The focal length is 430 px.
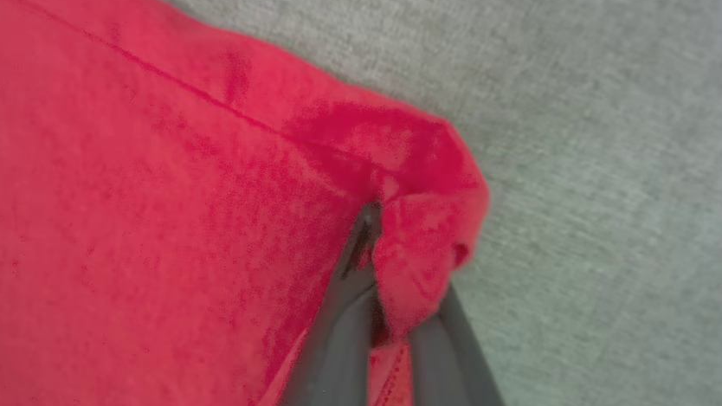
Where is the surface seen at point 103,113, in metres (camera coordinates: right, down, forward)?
(-0.055, -0.019, 0.091)

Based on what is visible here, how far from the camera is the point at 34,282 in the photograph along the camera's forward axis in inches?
3.96

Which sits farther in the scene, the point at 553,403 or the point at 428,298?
the point at 553,403

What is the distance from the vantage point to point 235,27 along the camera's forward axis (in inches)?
3.49

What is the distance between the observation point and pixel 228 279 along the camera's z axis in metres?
0.099

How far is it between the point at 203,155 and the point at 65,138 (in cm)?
3.0

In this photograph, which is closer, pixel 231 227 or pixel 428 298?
pixel 428 298

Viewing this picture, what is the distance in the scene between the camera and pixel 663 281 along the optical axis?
0.319 feet

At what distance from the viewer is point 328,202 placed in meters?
0.093

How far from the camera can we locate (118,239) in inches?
3.83

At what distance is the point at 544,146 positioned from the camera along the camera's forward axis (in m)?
0.091

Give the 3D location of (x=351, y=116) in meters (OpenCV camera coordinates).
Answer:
(-0.002, -0.018, 0.088)

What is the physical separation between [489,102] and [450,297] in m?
0.043

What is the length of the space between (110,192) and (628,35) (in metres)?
0.118

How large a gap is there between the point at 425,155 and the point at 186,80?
5.2 centimetres

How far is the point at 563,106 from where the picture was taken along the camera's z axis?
0.089m

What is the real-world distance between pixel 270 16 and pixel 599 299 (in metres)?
0.099

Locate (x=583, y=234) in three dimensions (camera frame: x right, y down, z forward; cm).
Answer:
(5.1, 0.7, 9.5)

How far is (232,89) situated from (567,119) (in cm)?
7.2

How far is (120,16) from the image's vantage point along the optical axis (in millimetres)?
86

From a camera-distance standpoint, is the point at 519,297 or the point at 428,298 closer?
the point at 428,298
